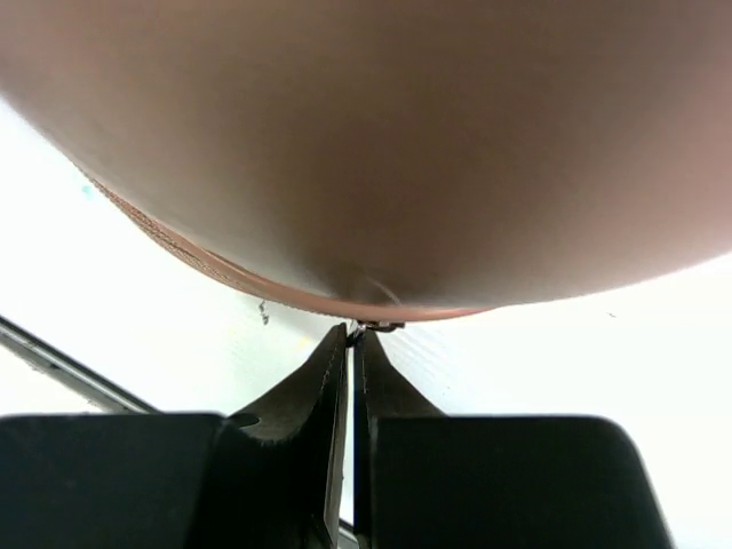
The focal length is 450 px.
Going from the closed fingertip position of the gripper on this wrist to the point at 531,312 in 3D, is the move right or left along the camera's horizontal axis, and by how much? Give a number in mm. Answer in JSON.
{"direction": "right", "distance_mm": 91}

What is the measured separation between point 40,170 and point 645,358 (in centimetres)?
33.3

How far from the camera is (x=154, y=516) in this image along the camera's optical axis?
0.029 meters

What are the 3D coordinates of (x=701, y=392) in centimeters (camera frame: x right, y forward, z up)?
(18.0, 24.1, -6.4)

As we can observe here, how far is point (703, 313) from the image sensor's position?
242mm

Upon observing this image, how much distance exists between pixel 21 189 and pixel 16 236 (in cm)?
2.4

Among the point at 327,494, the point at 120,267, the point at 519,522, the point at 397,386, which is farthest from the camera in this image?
the point at 120,267

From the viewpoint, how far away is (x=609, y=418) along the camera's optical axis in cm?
23.9

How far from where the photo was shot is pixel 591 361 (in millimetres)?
239

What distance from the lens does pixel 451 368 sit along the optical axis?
0.235 m

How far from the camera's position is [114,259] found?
9.11 inches

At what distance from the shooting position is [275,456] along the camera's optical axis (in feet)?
0.146

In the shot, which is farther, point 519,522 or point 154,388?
point 154,388

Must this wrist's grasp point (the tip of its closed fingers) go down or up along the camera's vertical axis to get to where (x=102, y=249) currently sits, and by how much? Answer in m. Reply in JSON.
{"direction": "up", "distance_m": 0.032}

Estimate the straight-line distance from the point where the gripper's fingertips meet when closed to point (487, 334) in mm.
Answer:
111

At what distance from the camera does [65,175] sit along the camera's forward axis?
23.2 cm

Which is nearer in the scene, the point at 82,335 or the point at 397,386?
the point at 397,386

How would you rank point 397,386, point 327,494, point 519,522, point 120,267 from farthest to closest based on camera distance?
point 120,267
point 397,386
point 327,494
point 519,522

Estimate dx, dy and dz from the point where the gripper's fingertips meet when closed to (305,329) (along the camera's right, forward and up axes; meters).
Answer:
(-0.027, 0.091, -0.010)

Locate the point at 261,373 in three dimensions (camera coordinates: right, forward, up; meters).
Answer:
(-0.056, 0.239, -0.052)

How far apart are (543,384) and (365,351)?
157 mm

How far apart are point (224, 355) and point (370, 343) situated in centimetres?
13.7

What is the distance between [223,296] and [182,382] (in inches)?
2.02

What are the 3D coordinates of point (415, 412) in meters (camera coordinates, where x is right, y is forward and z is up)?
(0.008, 0.079, -0.024)

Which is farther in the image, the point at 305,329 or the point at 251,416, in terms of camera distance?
the point at 305,329

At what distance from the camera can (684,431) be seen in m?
0.241

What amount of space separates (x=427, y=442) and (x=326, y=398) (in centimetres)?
6.0
